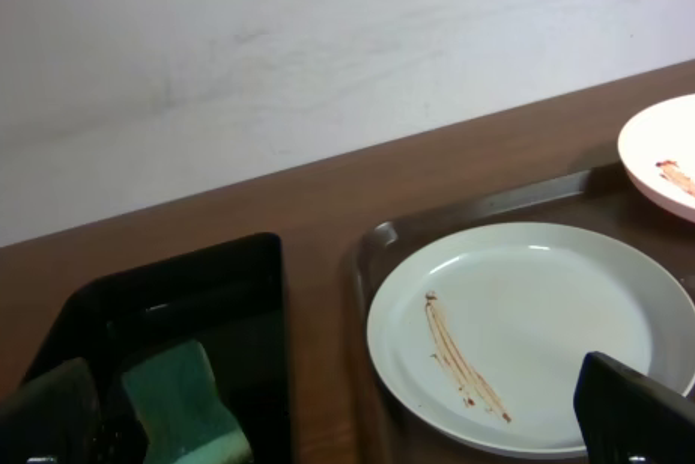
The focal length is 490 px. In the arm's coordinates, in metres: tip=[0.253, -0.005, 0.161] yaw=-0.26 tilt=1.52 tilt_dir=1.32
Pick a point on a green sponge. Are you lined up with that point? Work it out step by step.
Green sponge: at (199, 448)
Going straight down, the gripper lands: below the picture
Offset right in the picture ≈ -0.111 m
Offset up in the picture ≈ 0.100 m
Picture right, in the arm's axes = (cos(yaw), sin(yaw)) = (cos(-0.26), sin(-0.26)) = (0.966, -0.257)
Picture up, in the arm's axes = (-sin(yaw), cos(yaw)) = (0.257, 0.966)
Move = offset right × picture right + offset up × picture up = -0.111 × (0.966, -0.257) + 0.100 × (0.257, 0.966) = (-0.082, 0.125) m
New position = tip + move = (0.253, -0.005) + (-0.082, 0.125) = (0.171, 0.120) m
Length of the move = √((-0.082)² + 0.125²) = 0.149 m
Lined up (within 0.02 m)? 0.149 ≥ 0.02, so no
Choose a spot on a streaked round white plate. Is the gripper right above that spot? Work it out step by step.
Streaked round white plate: at (551, 294)
Going straight down, the gripper lands: below the picture
Offset right in the picture ≈ 0.108 m
Offset up in the picture ≈ 0.192 m
Picture right, in the arm's axes = (cos(yaw), sin(yaw)) = (cos(-0.26), sin(-0.26)) = (0.966, -0.257)
Picture up, in the arm's axes = (-sin(yaw), cos(yaw)) = (0.257, 0.966)
Move = offset right × picture right + offset up × picture up = 0.108 × (0.966, -0.257) + 0.192 × (0.257, 0.966) = (0.154, 0.158) m
New position = tip + move = (0.253, -0.005) + (0.154, 0.158) = (0.407, 0.153) m
Length of the move = √(0.154² + 0.158²) = 0.221 m
Lined up (within 0.02 m)? 0.221 ≥ 0.02, so no
